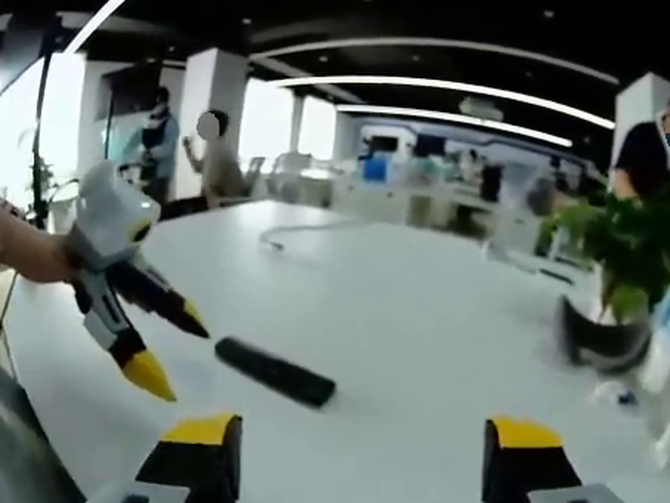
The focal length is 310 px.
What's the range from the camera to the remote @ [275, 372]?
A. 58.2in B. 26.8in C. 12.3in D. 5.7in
C.
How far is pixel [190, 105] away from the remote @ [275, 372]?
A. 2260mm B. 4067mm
B.
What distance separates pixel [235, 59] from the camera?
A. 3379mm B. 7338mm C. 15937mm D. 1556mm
A.
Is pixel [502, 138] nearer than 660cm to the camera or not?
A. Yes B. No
A.
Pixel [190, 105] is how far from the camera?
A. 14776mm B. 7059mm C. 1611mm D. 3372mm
D.
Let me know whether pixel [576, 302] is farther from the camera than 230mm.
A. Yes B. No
A.
